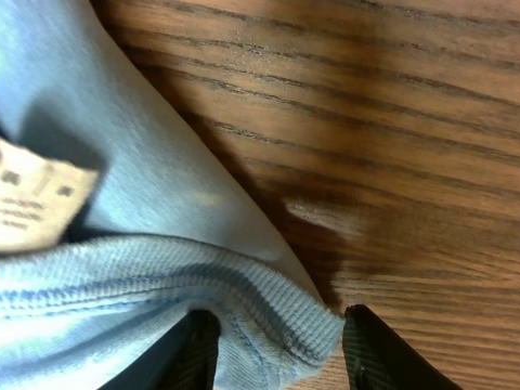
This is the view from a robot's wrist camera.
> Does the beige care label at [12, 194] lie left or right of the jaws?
Left
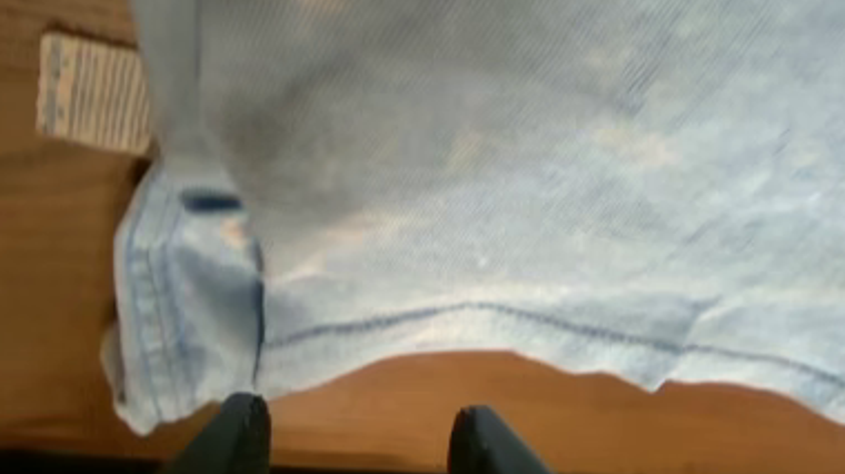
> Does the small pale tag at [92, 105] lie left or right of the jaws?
Left
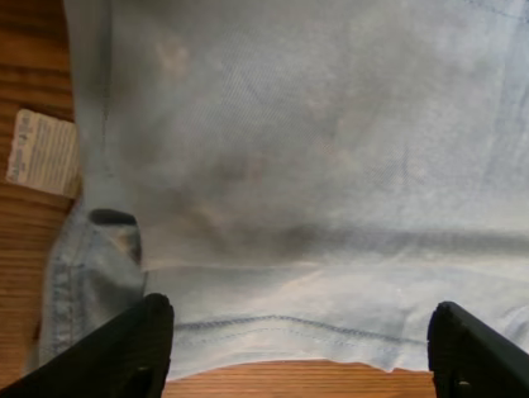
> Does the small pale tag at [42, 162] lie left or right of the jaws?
Left
